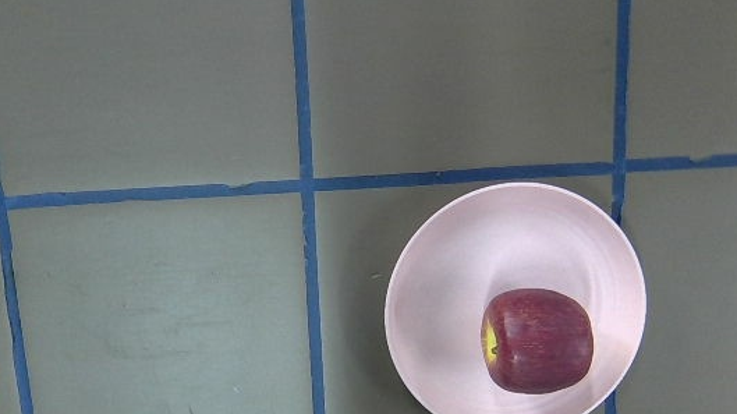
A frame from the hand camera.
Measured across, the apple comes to 0.07 m.
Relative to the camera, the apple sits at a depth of 0.44 m.
